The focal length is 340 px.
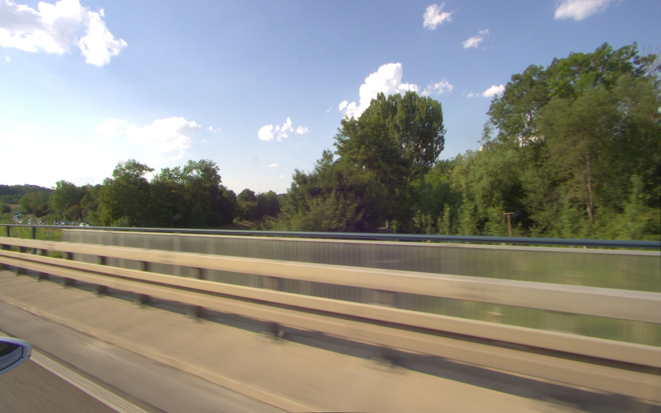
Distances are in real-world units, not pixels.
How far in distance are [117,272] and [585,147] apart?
1471 inches

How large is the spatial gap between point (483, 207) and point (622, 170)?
1284 cm

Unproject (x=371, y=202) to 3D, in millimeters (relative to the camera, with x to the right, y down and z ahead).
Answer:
(3248, -785, 26988)

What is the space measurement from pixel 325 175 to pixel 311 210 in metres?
4.75

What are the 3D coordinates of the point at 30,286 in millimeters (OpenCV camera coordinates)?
(-5353, 1272, 6029)

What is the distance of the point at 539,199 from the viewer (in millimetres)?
40648

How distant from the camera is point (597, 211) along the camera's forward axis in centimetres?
3561

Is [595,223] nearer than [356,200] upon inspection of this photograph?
No

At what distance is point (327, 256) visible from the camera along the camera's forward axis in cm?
448

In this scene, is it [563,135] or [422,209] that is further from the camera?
[422,209]

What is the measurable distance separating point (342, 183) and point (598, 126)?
25.3 metres

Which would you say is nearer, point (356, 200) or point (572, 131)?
point (356, 200)

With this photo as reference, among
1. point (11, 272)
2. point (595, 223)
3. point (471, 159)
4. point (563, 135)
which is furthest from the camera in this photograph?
point (471, 159)

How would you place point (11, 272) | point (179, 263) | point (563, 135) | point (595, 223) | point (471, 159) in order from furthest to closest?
point (471, 159) → point (563, 135) → point (595, 223) → point (11, 272) → point (179, 263)

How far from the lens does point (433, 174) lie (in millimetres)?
50644

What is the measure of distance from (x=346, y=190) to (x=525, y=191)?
2714 centimetres

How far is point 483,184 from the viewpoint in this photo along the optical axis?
38245 mm

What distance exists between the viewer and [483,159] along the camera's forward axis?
137 feet

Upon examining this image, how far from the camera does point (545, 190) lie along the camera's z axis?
1394 inches

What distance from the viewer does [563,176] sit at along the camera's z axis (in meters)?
40.1

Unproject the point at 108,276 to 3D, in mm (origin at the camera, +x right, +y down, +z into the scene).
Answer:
(-3336, 915, 5067)

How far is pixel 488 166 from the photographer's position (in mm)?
38762

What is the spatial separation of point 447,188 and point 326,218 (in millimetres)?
29089
